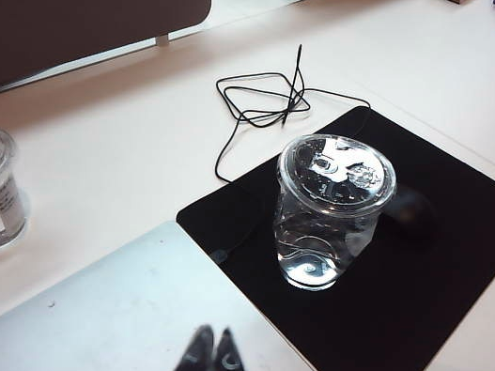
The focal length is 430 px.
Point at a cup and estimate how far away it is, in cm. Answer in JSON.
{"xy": [336, 180], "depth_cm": 34.5}
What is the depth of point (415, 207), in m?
0.48
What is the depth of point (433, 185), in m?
0.55
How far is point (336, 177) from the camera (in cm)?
34.7
